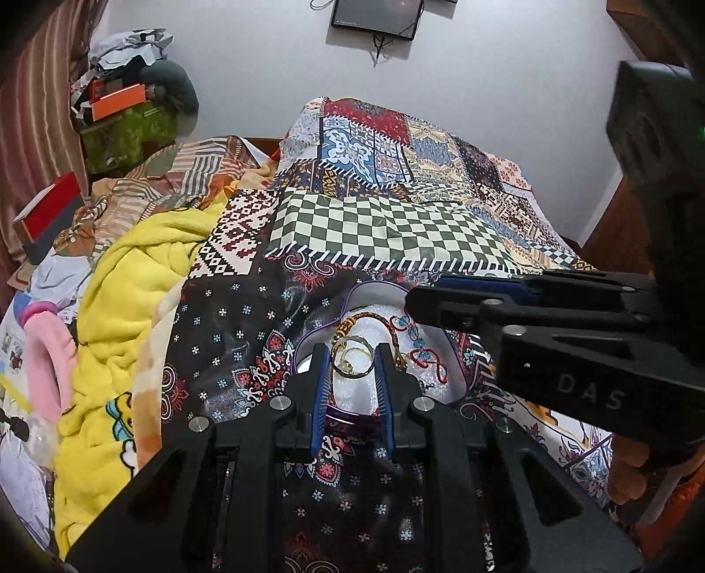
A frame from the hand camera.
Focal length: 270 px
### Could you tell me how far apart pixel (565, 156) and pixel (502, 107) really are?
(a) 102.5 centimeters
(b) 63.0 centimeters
b

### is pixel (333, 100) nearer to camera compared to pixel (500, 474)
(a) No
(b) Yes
a

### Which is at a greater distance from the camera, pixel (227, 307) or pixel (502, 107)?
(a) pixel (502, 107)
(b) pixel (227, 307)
a

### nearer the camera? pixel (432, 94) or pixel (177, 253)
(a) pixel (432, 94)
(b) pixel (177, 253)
b

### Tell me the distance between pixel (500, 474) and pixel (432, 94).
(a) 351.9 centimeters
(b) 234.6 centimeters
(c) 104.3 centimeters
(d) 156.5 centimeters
d

